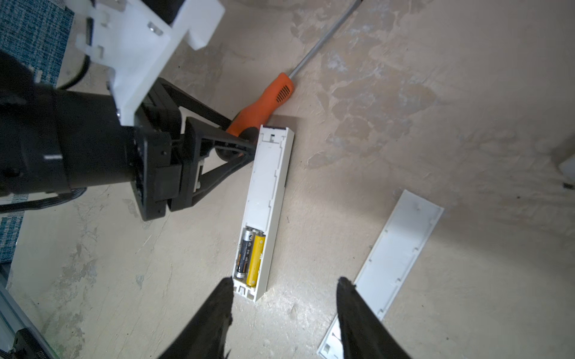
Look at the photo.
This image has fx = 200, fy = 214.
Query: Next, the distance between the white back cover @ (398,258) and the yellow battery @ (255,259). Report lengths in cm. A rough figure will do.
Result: 12 centimeters.
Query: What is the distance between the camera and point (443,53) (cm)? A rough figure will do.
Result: 16 centimeters.
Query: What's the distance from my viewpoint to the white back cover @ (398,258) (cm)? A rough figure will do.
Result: 16 centimeters.
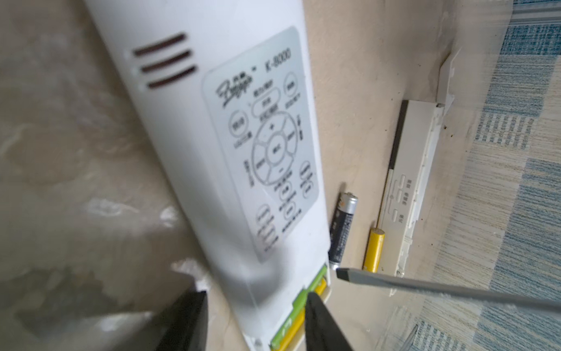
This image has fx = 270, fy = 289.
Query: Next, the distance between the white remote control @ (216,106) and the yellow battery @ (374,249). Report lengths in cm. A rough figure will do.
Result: 21 centimeters.
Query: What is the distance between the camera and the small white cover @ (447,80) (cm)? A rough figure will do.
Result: 28 centimeters.
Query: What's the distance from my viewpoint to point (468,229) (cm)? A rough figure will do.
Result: 70 centimeters.
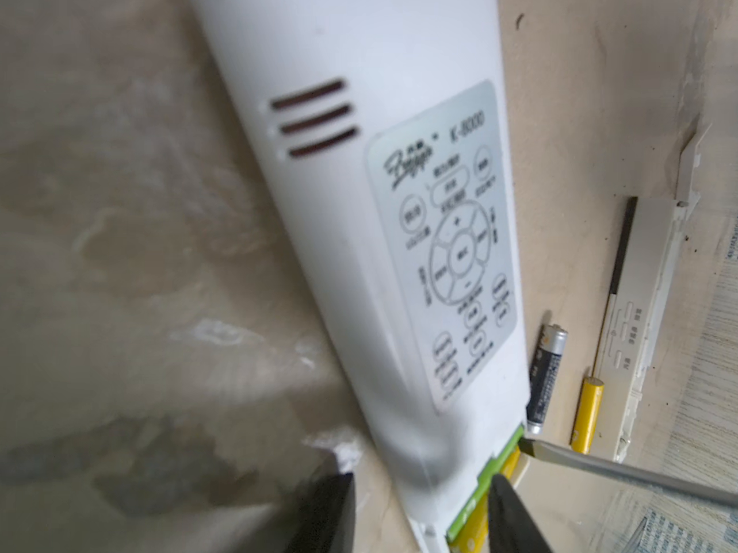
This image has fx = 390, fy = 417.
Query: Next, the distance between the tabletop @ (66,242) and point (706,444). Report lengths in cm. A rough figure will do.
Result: 84 centimeters.
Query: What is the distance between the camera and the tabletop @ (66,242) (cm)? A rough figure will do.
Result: 5 centimeters.
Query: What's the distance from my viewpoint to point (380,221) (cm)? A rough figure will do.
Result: 6 centimeters.
